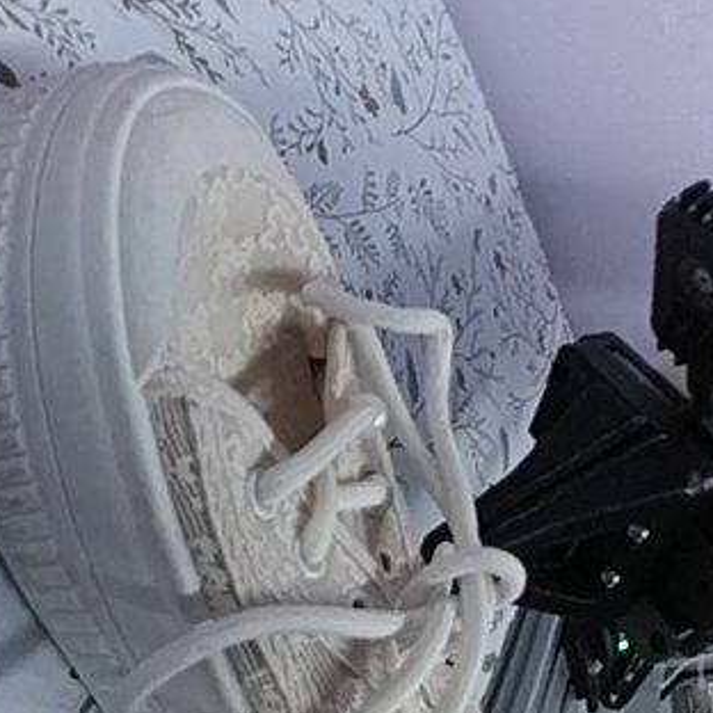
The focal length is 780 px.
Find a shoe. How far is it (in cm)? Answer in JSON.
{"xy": [177, 401], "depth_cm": 12.7}
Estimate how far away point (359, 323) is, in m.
0.166
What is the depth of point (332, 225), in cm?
29.1
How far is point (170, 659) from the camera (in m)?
0.126
